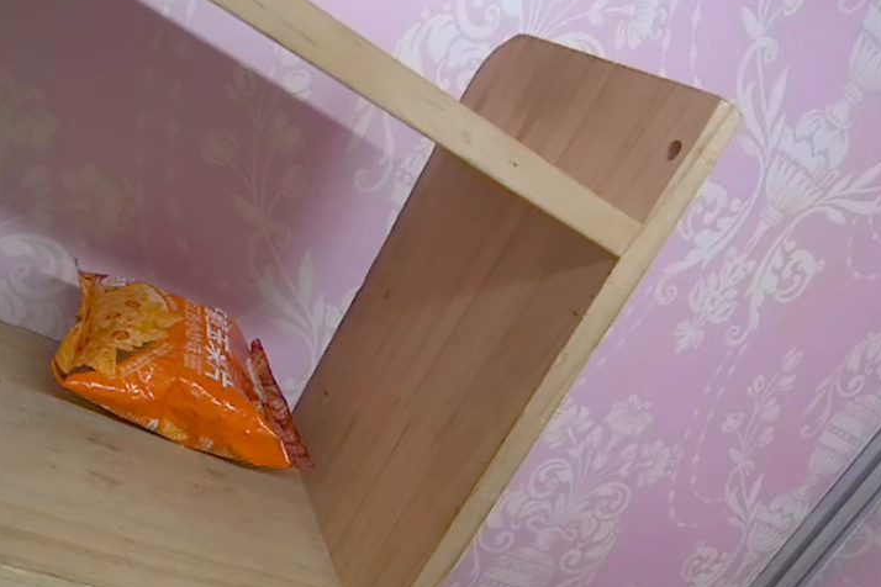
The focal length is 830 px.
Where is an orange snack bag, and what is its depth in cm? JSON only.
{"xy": [153, 354], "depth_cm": 43.0}
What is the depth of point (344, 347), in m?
0.51
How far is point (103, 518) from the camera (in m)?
0.37
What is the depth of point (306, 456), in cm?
47.8
